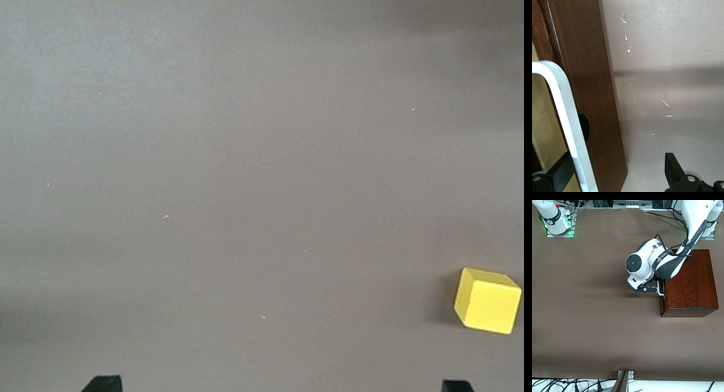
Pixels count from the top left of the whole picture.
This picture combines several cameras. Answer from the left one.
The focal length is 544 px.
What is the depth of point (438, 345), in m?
0.594
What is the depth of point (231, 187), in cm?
57.2
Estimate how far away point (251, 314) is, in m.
0.593
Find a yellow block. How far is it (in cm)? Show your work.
Pixel: (490, 301)
Endpoints: (455, 293), (519, 309)
Apparent size = √((519 − 455)² + (309 − 293)²) = 66 px
True size ≈ 6.5 cm
Distance = focal length × true size / apparent size = 544 × 6.5 / 66 = 53.6 cm
